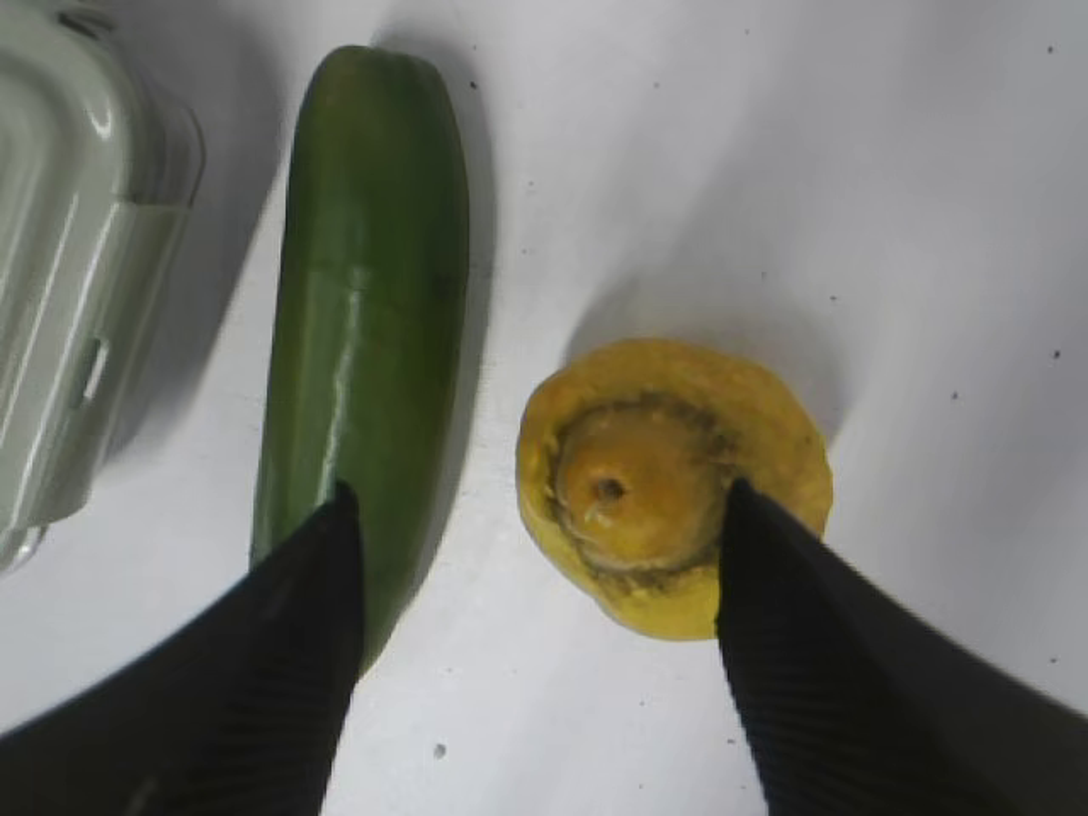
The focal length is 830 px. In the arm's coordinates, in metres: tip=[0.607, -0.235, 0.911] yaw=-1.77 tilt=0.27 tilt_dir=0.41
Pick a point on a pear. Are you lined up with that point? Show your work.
Pear: pixel (672, 481)
Where the gripper would land: (559, 495)
Offset right in the picture ≈ 0.019 m
Offset up in the picture ≈ 0.003 m
Picture right, in the arm's axes = (cos(yaw), sin(yaw)) = (cos(-1.77), sin(-1.77)) = (-0.198, -0.980)
Picture up, in the arm's axes = (-sin(yaw), cos(yaw)) = (0.980, -0.198)
Move = offset right · picture right + offset up · picture up = 0.019 · (-0.198, -0.980) + 0.003 · (0.980, -0.198) = (-0.001, -0.019) m
New position = tip + move = (0.607, -0.235) + (-0.001, -0.019) = (0.606, -0.254) m
Length of the move = √((-0.001)² + (-0.019)²) = 0.019 m
Lined up (within 0.02 m)? 0.019 < 0.02, so yes
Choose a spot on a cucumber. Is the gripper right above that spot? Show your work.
Cucumber: pixel (366, 306)
Where the gripper would land: (559, 495)
Offset right in the picture ≈ -0.051 m
Offset up in the picture ≈ 0.026 m
Picture right, in the arm's axes = (cos(yaw), sin(yaw)) = (cos(-1.77), sin(-1.77)) = (-0.198, -0.980)
Picture up, in the arm's axes = (-sin(yaw), cos(yaw)) = (0.980, -0.198)
Move = offset right · picture right + offset up · picture up = -0.051 · (-0.198, -0.980) + 0.026 · (0.980, -0.198) = (0.036, 0.045) m
New position = tip + move = (0.607, -0.235) + (0.036, 0.045) = (0.643, -0.190) m
Length of the move = √(0.036² + 0.045²) = 0.058 m
Lined up (within 0.02 m)? 0.058 ≥ 0.02, so no
